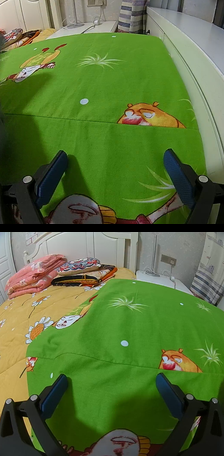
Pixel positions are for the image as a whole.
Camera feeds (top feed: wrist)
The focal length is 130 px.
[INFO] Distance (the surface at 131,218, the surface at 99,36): 14.4in.
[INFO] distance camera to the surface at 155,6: 19.3in.
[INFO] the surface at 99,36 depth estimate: 12.1in.
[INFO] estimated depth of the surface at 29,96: 6.8in.
